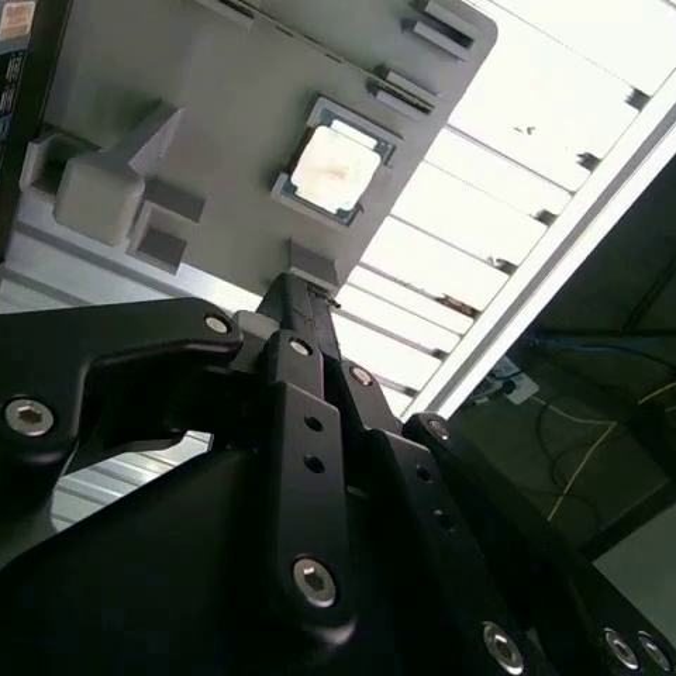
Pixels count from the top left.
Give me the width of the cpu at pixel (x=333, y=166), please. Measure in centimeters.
It measures about 4.6 centimeters.

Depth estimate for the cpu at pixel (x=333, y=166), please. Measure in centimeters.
Looks like 32.6 centimeters.

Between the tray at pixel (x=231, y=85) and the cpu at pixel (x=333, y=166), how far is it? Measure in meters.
About 0.075 meters, straight-line.

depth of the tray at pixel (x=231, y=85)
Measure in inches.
Roughly 12.5 inches.

